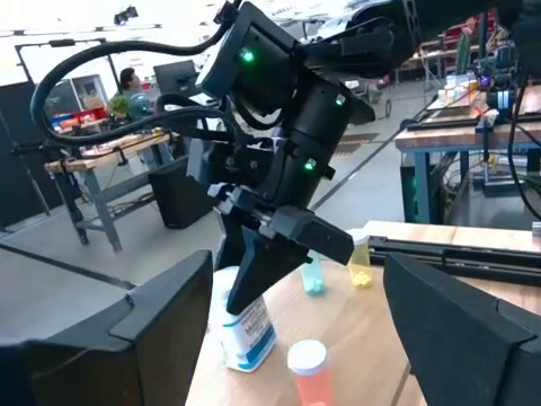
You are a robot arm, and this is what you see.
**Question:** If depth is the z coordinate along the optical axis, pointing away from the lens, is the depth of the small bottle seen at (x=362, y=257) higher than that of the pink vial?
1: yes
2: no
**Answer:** 1: yes

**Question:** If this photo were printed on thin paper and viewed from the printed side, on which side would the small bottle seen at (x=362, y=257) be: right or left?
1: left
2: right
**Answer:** 2: right

